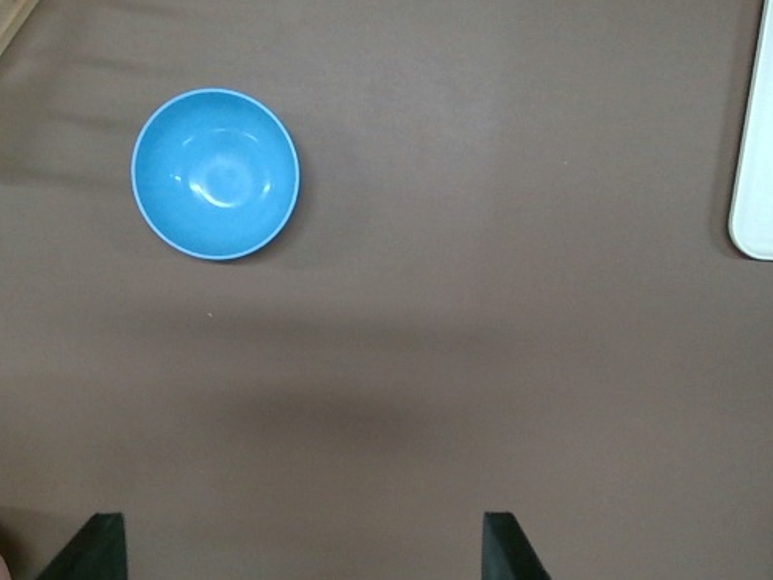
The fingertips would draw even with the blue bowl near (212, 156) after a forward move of 367 mm.
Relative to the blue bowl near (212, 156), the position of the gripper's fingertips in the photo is lower.
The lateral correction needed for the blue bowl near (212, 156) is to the left.
